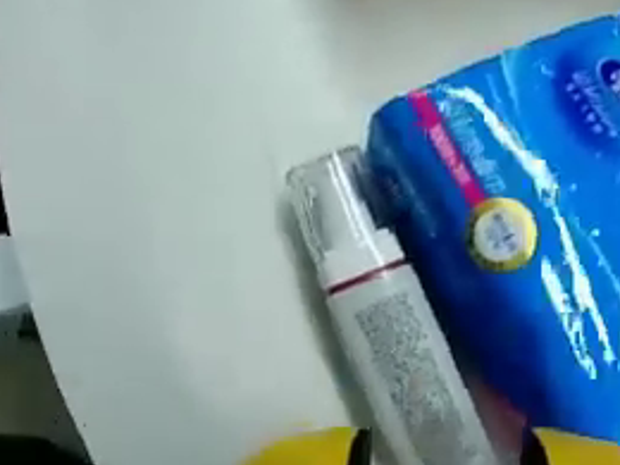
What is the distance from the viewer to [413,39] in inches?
7.72

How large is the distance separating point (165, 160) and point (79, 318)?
70mm

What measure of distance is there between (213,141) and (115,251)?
0.186 feet

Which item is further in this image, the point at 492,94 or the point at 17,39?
the point at 17,39

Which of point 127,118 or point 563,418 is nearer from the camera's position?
point 563,418

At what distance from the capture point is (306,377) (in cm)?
17.4

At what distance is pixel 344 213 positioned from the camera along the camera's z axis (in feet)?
0.511

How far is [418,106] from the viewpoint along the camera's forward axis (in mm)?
131

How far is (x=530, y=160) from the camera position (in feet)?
0.405

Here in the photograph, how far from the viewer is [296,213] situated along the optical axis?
184mm

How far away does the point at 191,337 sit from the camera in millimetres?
178

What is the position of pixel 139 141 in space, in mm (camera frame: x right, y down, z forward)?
(-69, -35, 191)

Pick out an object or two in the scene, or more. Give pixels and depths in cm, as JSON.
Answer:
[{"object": "tissue pack", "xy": [604, 222], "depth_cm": 11.9}]

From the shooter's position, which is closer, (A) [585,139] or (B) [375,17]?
(A) [585,139]

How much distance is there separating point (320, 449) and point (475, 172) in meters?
0.078

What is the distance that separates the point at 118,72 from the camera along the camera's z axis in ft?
0.648

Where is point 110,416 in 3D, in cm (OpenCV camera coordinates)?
(-7.9, 6.9, 17.3)

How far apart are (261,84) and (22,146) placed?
11.1cm
